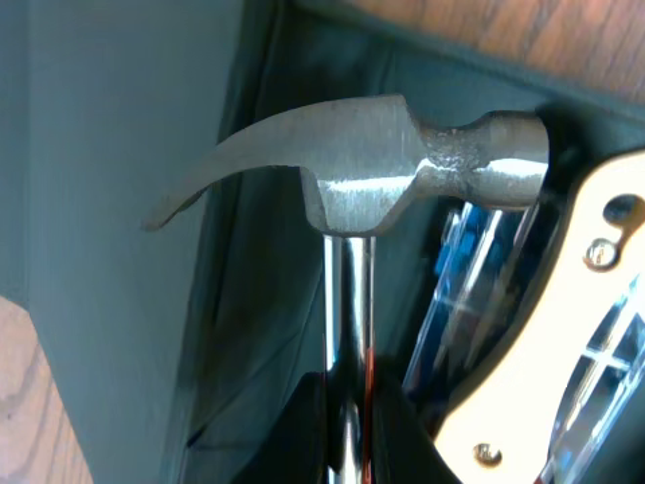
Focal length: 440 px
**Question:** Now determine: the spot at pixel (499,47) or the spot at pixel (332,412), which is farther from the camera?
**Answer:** spot at pixel (499,47)

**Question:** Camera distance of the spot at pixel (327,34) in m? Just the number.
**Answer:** 0.154

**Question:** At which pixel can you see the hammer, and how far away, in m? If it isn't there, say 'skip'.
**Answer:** (366,155), 0.072 m

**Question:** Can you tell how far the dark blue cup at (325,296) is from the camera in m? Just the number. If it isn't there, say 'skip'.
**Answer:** skip

